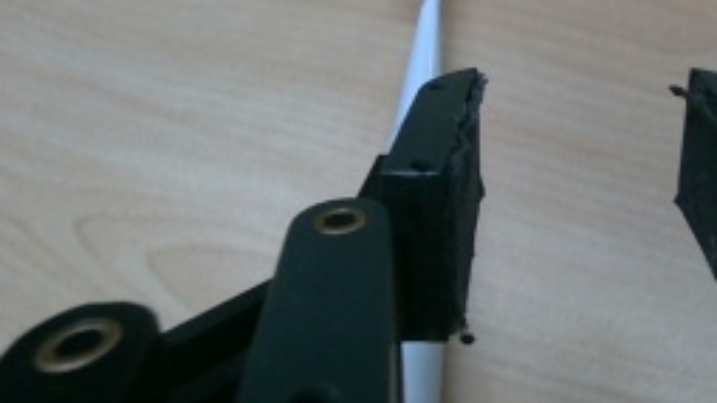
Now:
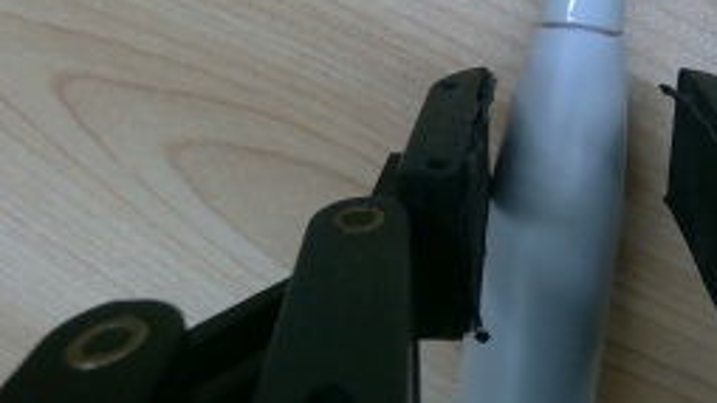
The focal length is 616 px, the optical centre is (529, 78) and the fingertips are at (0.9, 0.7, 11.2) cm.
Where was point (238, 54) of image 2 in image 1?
[211, 191]
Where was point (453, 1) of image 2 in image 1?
[353, 146]
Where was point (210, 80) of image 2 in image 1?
[187, 209]
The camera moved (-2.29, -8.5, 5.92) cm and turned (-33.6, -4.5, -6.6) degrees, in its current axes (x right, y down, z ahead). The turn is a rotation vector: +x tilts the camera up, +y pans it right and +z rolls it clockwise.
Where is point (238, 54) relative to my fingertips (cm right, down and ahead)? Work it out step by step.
Match in image 1: (211, 191)
Lens distortion: small
Corrected for the turn = (211, 191) rotated by (33.6, 4.5, 6.6) degrees = (257, -221)
Disparity in y = -221 - 54 = -275 px
Pixels from centre = -221 - 78 = -299 px
Depth = (focal length · move down - pixels from centre · move ahead) / disparity = (616 · (-8.5) - (-299) · 5.92) / (-275) = (-5236 - (-1770.08)) / (-275) = -3465.92 / (-275) = 12.6 cm
Right of the camera = (x - centre x) · depth / focal length = (238 - 529) · 12.6 / 616 = -6.0 cm
Down from the camera = (y - centre y) · depth / focal length = (54 - 78) · 12.6 / 616 = -0.5 cm
Offset = (right, down, depth) - fingertips = (-6.0, -0.5, 12.6) - (0.9, 0.7, 11.2) = (-6.9, -1.2, 1.4) cm
Would closing now pinch that exact spot? no
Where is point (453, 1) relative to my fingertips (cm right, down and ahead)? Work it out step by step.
Match in image 1: (353, 146)
Lens distortion: small
Corrected for the turn = (353, 146) rotated by (33.6, 4.5, 6.6) degrees = (402, -258)
Disparity in y = -258 - 1 = -259 px
Pixels from centre = -258 - 78 = -336 px
Depth = (focal length · move down - pixels from centre · move ahead) / disparity = (616 · (-8.5) - (-336) · 5.92) / (-259) = (-5236 - (-1989.12)) / (-259) = -3246.88 / (-259) = 12.5 cm
Right of the camera = (x - centre x) · depth / focal length = (453 - 529) · 12.5 / 616 = -1.5 cm
Down from the camera = (y - centre y) · depth / focal length = (1 - 78) · 12.5 / 616 = -1.6 cm
Offset = (right, down, depth) - fingertips = (-1.5, -1.6, 12.5) - (0.9, 0.7, 11.2) = (-2.4, -2.3, 1.3) cm
Would closing now pinch that exact spot? no
